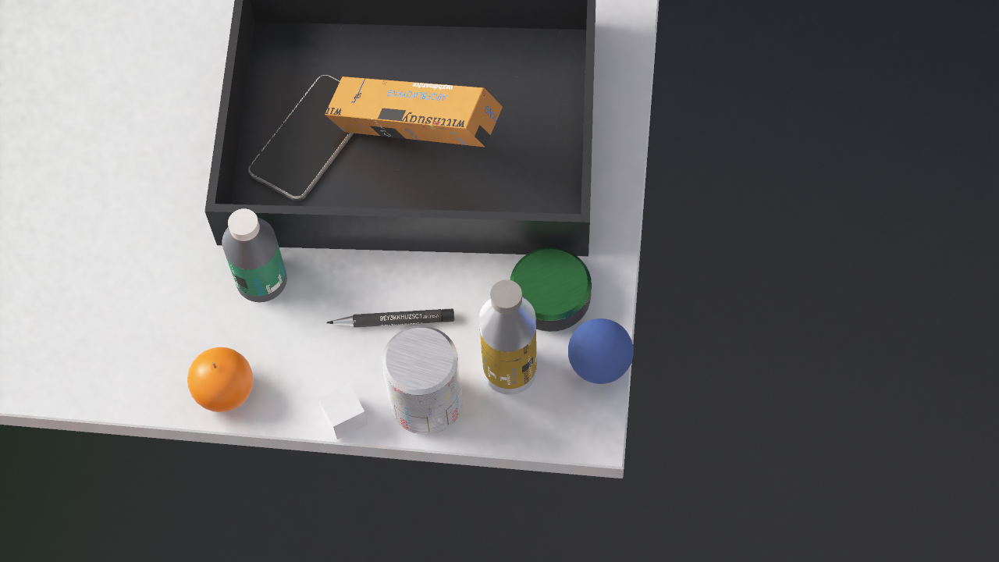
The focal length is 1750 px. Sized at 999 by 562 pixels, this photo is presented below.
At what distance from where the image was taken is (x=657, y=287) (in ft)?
8.94

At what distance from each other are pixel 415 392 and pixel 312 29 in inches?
20.79

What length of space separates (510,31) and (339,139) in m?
0.24

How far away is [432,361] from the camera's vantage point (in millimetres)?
1695

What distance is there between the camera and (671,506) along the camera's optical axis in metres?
2.56

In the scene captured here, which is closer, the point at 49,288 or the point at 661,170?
the point at 49,288

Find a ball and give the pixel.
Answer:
(600,350)

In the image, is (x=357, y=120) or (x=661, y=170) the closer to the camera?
(x=357, y=120)

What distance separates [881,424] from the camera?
2613mm

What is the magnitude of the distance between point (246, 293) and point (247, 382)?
0.383 ft

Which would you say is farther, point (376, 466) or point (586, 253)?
point (376, 466)

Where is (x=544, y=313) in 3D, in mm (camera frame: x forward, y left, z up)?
(1799, -46, -33)

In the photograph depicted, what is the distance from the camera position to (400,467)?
2.60 m

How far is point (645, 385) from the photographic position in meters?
2.65

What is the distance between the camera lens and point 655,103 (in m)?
2.88

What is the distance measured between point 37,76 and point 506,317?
0.68 meters

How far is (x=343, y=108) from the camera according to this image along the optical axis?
1.89 metres

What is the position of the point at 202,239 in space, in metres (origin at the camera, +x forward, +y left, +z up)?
(1.889, 0.321, 0.045)

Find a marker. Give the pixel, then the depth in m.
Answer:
[396, 318], 1.825 m
